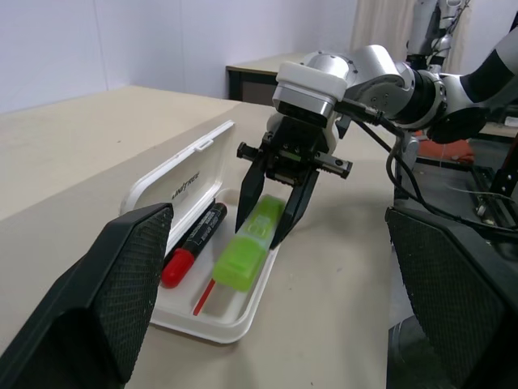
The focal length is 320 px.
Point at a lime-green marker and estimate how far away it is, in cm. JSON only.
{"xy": [236, 269], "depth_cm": 21.4}
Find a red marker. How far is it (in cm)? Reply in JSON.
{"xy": [184, 255], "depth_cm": 26.7}
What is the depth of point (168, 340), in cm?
21.2
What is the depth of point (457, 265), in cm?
6.8
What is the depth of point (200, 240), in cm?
28.6
